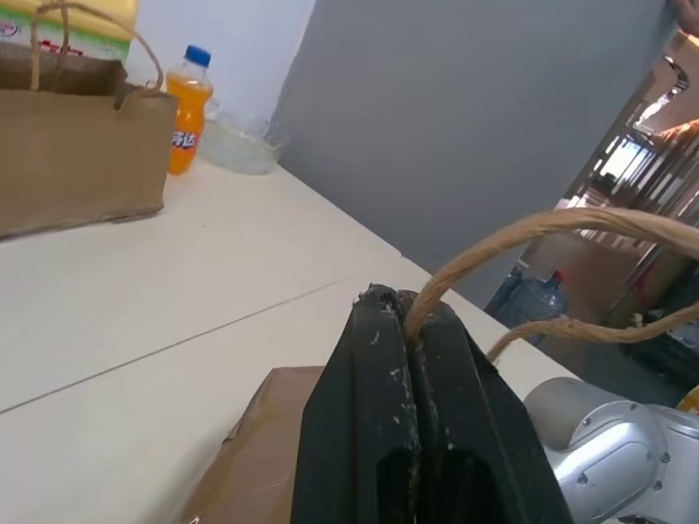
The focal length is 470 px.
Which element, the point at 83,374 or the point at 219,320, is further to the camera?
the point at 219,320

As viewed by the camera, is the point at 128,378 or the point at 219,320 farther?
the point at 219,320

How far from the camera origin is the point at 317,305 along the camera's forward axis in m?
0.485

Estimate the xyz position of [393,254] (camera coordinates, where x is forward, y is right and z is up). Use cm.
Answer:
(70.4, 6.7, 1.0)

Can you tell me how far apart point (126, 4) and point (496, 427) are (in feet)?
1.729

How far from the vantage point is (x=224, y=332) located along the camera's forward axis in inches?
15.34

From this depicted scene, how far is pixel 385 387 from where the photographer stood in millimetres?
64

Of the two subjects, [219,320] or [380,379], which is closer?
[380,379]

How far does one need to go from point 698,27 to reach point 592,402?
65.0 cm

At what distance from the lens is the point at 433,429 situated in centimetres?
6.0

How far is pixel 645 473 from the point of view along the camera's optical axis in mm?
219

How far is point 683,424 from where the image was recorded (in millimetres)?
227

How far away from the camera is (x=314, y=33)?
82.4 centimetres

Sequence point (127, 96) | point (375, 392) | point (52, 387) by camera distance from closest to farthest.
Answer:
point (375, 392) → point (52, 387) → point (127, 96)

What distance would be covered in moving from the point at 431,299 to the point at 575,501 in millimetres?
193

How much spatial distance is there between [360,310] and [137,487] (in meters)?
0.238

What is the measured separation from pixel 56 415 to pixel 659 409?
0.331 m

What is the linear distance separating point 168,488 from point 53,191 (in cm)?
26.4

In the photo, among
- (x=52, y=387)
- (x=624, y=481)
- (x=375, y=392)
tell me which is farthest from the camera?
(x=52, y=387)

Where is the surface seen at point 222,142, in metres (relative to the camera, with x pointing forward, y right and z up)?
(0.674, -0.182, 0.171)

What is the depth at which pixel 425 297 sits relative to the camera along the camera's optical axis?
78mm

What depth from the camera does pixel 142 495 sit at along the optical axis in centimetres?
25.0

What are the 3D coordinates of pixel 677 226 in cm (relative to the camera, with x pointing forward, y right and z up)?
(6.1, 4.4, 0.5)
